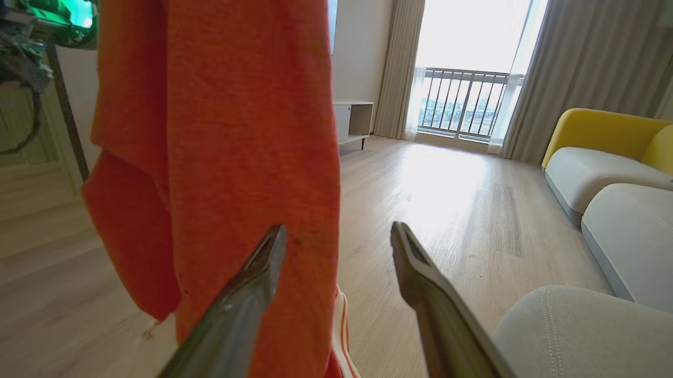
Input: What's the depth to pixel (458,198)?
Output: 1.65 m.
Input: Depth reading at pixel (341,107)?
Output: 2.02 m.
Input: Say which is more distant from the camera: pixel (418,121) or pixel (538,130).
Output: Pixel (418,121).
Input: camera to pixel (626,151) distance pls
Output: 1.80 m.
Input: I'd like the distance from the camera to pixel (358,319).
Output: 0.75 m.
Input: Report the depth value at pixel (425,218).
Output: 1.37 m.
